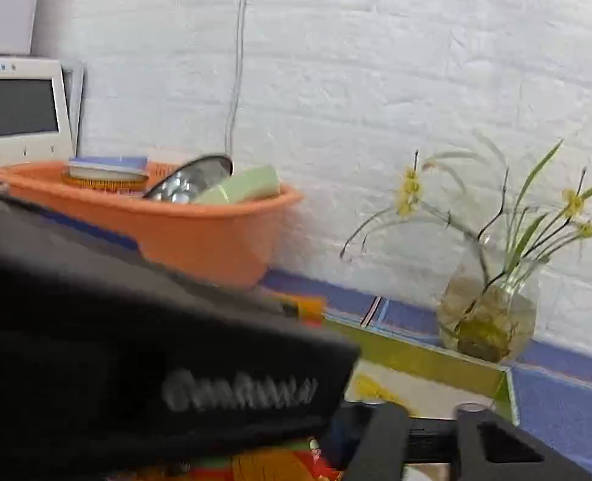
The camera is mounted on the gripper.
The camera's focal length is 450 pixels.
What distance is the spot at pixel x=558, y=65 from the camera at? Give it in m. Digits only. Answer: 0.451
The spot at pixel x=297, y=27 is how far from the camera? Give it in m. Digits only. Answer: 0.552
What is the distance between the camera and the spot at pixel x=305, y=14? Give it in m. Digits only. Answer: 0.546
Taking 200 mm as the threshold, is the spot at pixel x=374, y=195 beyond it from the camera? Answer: yes
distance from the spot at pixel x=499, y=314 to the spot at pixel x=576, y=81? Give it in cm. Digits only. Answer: 29.9
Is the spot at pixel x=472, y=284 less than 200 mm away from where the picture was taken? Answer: no
